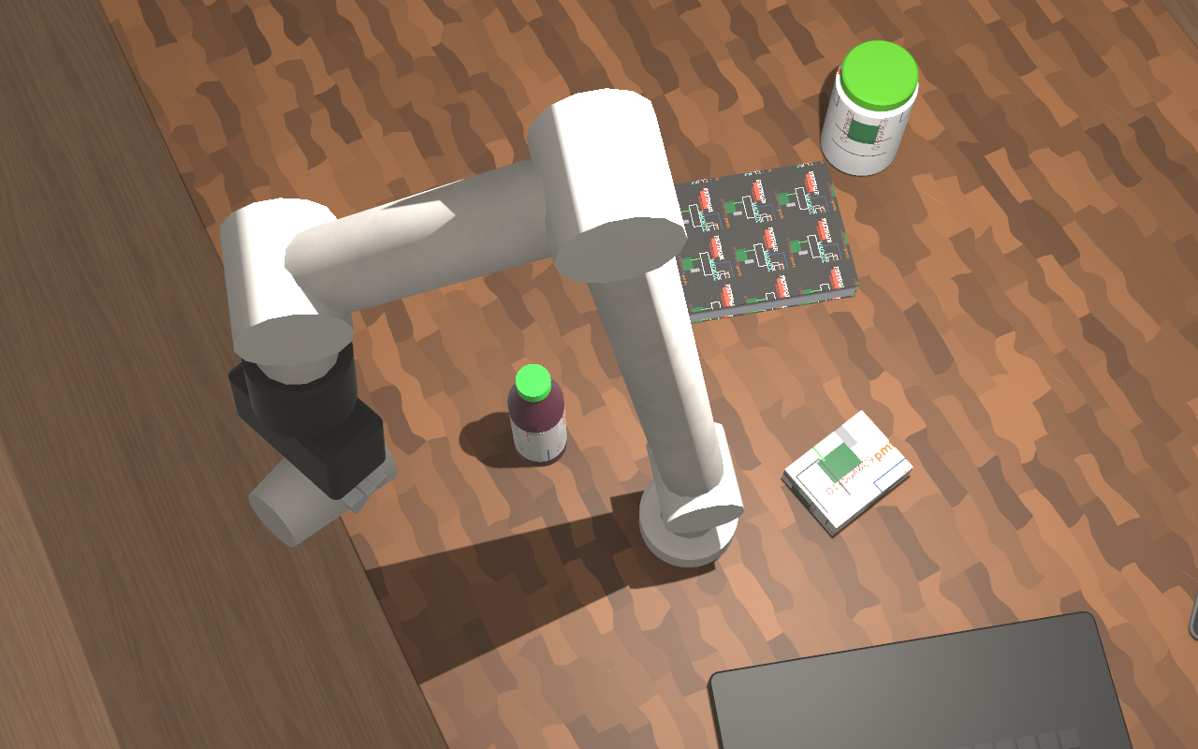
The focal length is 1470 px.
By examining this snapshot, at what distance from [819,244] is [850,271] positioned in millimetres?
41

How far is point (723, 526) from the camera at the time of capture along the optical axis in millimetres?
1336

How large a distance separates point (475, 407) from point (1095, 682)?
0.618m

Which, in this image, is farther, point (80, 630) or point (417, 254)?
point (80, 630)

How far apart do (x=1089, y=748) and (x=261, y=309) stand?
0.850 metres

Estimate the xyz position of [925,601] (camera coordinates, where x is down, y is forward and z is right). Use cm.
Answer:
(20.7, 134.4, 29.8)

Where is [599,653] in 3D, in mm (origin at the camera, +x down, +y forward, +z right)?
(252, 1328, 0)

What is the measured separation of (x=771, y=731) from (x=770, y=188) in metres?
0.533

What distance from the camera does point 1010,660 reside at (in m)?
1.311

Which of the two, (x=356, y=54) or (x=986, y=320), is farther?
(x=356, y=54)

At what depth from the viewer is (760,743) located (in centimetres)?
128.5

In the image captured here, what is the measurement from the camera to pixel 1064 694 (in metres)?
1.300

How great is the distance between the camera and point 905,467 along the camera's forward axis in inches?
53.68

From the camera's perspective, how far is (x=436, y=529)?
4.503 feet

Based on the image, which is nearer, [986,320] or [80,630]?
[986,320]

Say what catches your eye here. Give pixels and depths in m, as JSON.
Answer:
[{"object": "book", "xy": [763, 242], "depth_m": 1.453}, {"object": "bottle", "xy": [537, 417], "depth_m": 1.284}]

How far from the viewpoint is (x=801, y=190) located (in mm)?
1475

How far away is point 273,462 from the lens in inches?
93.85
